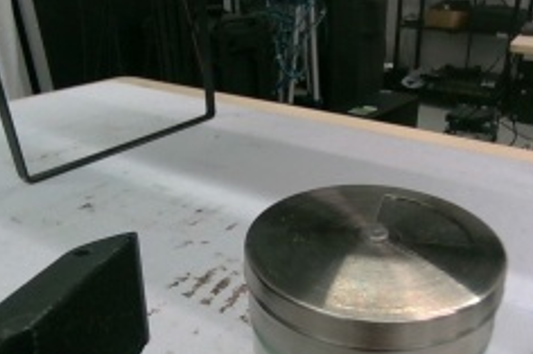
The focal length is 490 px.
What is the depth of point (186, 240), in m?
0.287
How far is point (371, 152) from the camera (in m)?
0.416
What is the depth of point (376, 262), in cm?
8.7
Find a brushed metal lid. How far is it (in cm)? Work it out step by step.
Pixel: (376, 264)
Endpoints: (249, 284), (502, 284)
Size in the image = 502 - 249 = 253 px
Real size ≈ 4.3 cm
Distance = focal length * real size / size in the image = 490 * 4.3 / 253 = 8.3 cm
